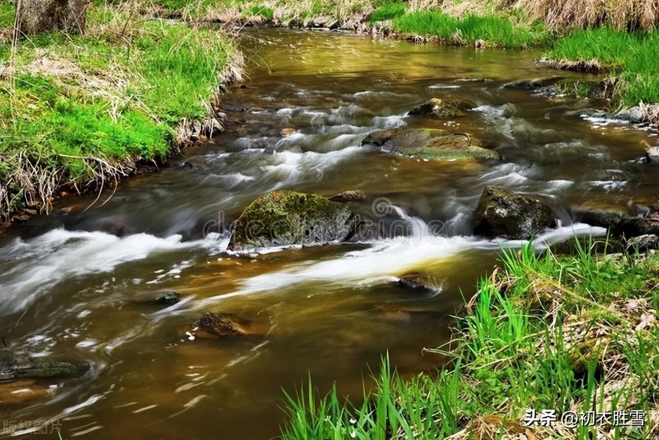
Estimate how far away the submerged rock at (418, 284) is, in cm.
461.7
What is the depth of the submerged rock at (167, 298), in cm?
453.5
